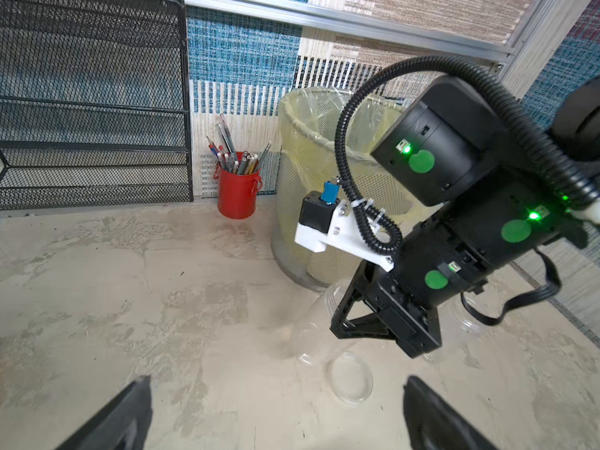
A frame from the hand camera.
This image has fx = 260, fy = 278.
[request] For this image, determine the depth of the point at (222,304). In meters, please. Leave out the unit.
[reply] 0.432
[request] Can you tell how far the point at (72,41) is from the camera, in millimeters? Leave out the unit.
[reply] 383
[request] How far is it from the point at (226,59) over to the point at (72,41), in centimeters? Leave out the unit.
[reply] 24.5
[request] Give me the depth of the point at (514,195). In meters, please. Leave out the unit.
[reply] 0.181
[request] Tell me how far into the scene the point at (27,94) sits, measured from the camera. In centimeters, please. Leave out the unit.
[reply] 40.2
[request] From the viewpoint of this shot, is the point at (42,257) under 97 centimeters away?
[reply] Yep
